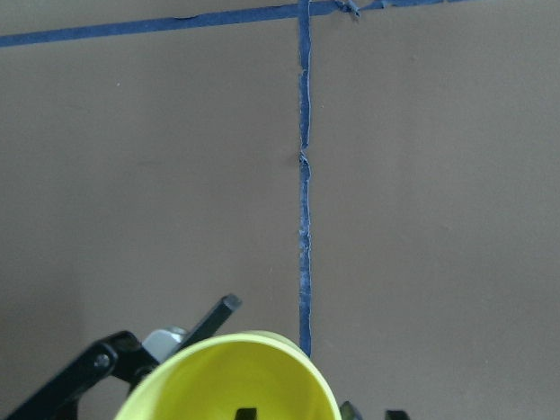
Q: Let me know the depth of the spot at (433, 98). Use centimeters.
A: 29.9 centimeters.
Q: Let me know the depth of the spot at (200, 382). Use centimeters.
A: 20.2 centimeters.
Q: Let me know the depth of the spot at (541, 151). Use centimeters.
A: 28.6 centimeters.
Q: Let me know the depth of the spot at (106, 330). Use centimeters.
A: 40.0 centimeters.
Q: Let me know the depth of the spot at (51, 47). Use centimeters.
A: 37.4 centimeters.
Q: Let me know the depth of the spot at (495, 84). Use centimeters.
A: 28.8 centimeters.
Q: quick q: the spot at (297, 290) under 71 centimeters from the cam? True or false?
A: True.
